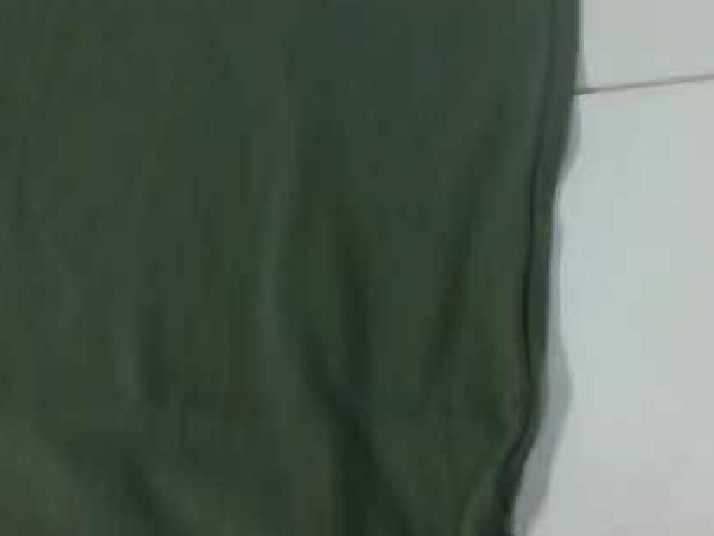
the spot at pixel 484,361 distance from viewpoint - 33.3 centimetres
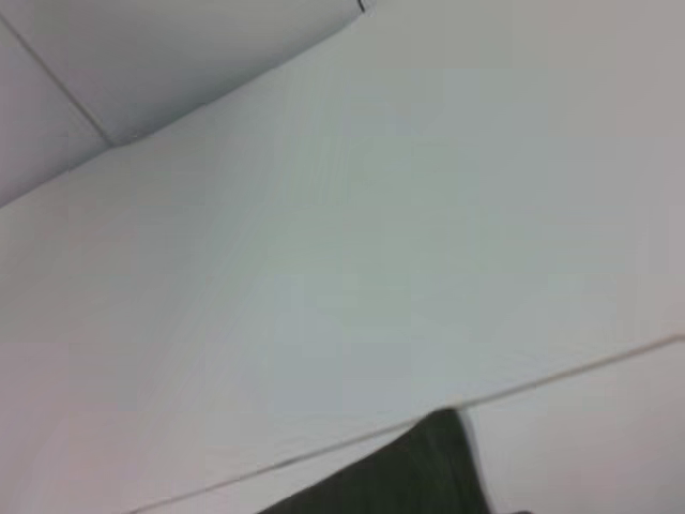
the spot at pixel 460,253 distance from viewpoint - 42.8 centimetres
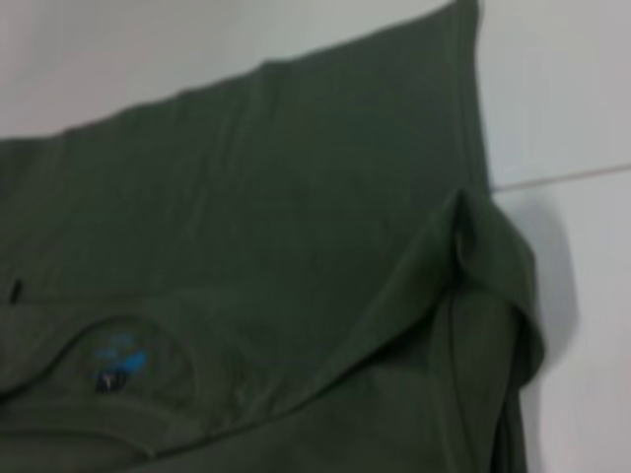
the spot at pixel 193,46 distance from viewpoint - 57.8 centimetres
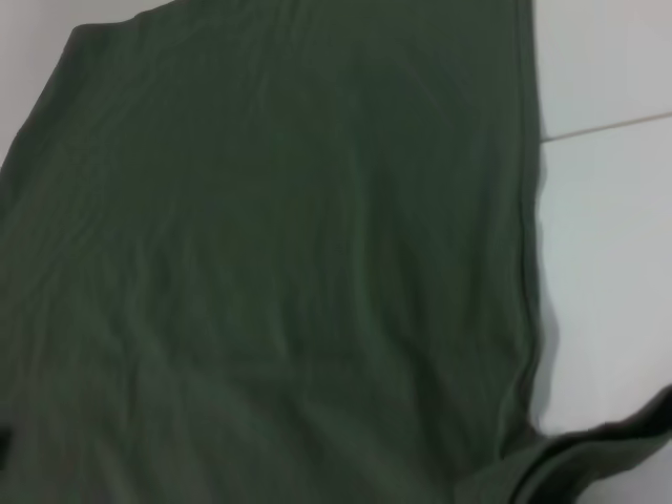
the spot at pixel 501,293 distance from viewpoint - 32.1 centimetres
